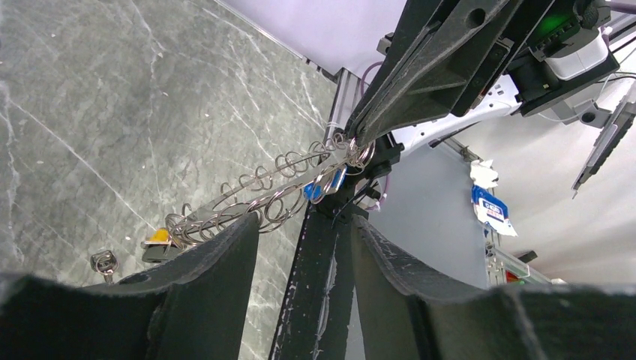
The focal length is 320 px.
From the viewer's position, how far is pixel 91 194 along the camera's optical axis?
0.390m

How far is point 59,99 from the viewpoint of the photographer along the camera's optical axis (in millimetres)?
410

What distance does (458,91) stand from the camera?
0.194 m

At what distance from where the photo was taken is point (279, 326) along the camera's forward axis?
0.452 metres

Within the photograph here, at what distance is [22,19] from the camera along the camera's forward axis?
42.4 centimetres

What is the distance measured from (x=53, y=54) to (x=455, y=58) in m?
0.507

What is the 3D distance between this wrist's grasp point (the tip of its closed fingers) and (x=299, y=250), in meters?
0.380

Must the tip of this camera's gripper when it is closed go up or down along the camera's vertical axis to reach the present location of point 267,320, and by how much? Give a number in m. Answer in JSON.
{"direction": "down", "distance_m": 0.175}

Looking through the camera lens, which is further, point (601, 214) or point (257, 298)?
point (601, 214)

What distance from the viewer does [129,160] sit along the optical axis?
428mm

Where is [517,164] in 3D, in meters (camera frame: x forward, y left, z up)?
(1.095, -0.681, 0.059)

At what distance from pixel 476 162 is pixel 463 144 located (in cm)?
7.2

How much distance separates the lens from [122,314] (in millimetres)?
46

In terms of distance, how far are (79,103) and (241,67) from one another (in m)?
0.273

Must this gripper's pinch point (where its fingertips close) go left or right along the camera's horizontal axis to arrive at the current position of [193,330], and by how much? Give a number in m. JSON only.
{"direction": "left", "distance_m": 0.021}

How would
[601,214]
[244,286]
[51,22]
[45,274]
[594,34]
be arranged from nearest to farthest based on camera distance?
1. [244,286]
2. [594,34]
3. [45,274]
4. [51,22]
5. [601,214]

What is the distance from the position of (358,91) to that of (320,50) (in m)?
0.129

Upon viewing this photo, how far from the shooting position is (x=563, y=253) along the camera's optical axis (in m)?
1.431

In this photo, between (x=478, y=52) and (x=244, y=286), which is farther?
(x=478, y=52)

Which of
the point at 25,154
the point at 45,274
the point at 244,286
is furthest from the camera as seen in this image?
the point at 25,154

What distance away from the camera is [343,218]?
589mm

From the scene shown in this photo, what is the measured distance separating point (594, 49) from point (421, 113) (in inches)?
14.00

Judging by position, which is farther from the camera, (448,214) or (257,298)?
(448,214)

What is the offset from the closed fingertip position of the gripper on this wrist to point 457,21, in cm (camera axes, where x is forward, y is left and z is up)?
(0.4, -7.3, 9.4)

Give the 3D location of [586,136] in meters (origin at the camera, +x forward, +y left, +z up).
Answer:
(0.944, -0.793, 0.133)

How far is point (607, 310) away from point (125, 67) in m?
0.573

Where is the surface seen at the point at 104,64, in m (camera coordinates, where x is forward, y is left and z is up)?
(0.461, 0.306, 0.170)
